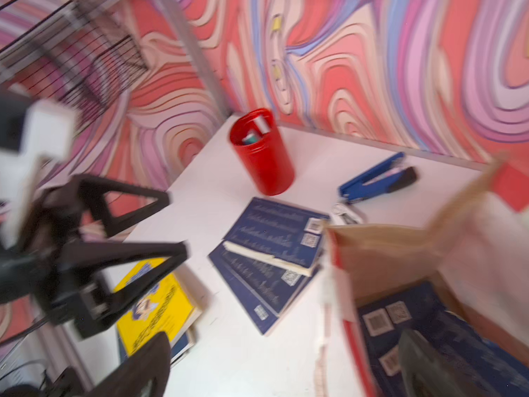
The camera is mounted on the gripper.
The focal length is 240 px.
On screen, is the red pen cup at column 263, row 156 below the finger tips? no
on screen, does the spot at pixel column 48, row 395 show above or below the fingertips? below
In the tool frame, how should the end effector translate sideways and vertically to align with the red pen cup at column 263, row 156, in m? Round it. left by 0.05 m and down by 0.04 m
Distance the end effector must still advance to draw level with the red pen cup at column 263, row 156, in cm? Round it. roughly 42 cm
